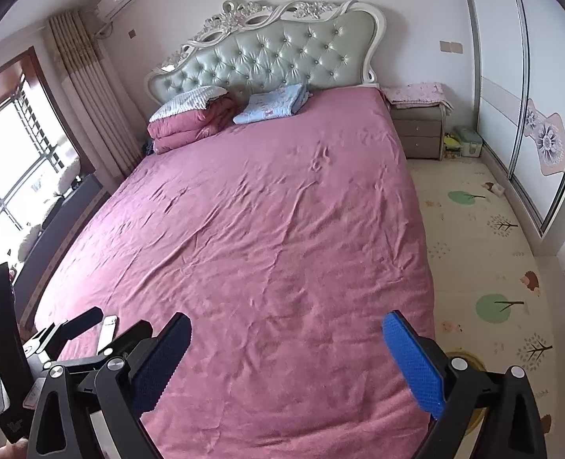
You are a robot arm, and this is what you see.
> How far is point (248, 46) from where the picture was taken? Answer in m. Just the number.
1.47
> What depth would a depth sensor at the camera report for point (301, 322)? Answer in m. Just the number.
0.49
> How far does point (412, 95) lie from the point of view of this shot? Answer in m. Just the number.
1.35
> Which is the closer of the two, point (442, 116) or point (171, 228)?
point (171, 228)
> Point (112, 129) — depth? Answer in m. Just the number.
1.81
> how far is it point (412, 95) to point (301, 322)
Answer in m. Just the number.
1.70
> From this vantage point, how far off is point (264, 48)? Answer in m. Just the number.
1.47
